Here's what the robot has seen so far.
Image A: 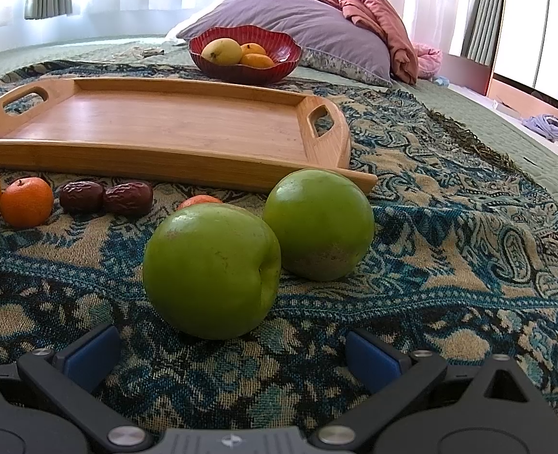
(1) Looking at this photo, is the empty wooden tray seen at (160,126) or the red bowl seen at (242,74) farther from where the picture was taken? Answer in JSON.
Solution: {"answer": "red bowl"}
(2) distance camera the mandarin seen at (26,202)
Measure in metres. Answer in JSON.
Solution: {"answer_m": 0.170}
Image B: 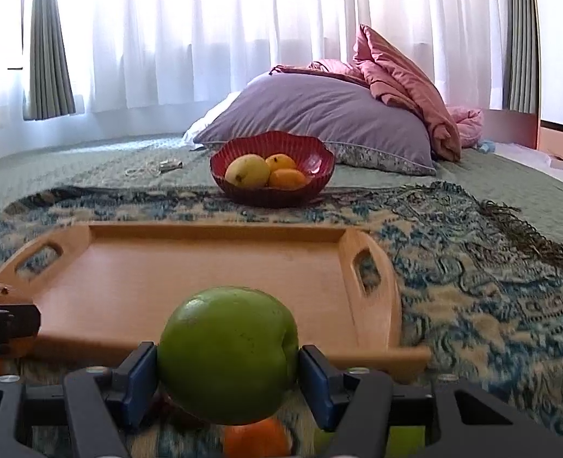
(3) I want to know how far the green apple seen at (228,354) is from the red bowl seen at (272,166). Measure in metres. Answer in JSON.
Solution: {"answer_m": 0.615}
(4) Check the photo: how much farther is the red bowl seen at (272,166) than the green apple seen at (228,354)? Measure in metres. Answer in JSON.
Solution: {"answer_m": 0.597}
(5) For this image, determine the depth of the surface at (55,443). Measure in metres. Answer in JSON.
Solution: {"answer_m": 0.176}
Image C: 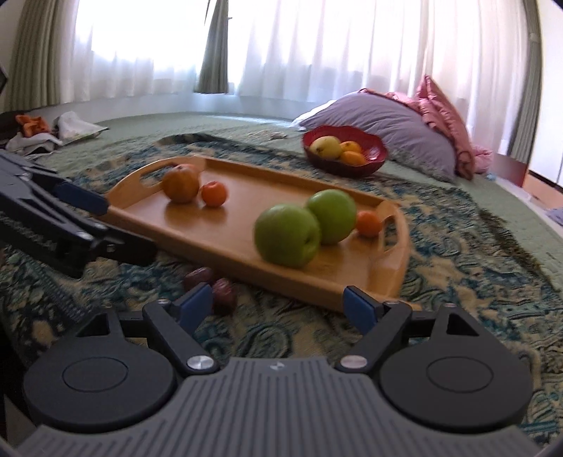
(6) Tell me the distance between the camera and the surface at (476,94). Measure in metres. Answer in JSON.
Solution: {"answer_m": 1.150}
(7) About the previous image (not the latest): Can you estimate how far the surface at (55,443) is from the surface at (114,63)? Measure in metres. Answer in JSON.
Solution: {"answer_m": 1.883}
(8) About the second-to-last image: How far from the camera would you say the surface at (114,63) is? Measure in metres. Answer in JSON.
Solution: {"answer_m": 1.694}
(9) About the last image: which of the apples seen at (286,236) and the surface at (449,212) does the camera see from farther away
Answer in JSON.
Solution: {"answer": "surface at (449,212)"}
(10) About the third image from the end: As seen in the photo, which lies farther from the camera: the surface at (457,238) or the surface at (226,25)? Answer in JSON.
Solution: {"answer": "surface at (226,25)"}
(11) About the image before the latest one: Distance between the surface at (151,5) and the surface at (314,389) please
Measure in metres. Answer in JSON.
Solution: {"answer_m": 1.915}
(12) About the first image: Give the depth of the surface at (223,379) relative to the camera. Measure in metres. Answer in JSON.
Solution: {"answer_m": 0.129}
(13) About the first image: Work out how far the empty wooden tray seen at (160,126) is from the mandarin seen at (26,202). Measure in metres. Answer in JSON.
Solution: {"answer_m": 0.179}
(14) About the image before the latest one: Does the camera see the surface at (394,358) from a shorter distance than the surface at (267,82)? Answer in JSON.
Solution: {"answer": true}
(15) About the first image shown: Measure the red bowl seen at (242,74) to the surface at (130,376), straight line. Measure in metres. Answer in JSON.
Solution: {"answer_m": 0.570}
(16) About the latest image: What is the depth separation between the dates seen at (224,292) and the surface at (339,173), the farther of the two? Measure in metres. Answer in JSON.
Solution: {"answer_m": 0.387}
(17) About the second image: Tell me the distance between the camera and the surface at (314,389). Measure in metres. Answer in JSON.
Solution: {"answer_m": 0.106}
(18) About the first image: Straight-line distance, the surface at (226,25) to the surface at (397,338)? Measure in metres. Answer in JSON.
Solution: {"answer_m": 1.099}
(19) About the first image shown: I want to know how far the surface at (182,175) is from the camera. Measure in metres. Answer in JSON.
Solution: {"answer_m": 0.245}
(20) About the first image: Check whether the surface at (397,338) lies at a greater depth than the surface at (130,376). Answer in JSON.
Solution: {"answer": true}
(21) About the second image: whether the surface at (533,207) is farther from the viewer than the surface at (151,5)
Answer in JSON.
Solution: {"answer": false}
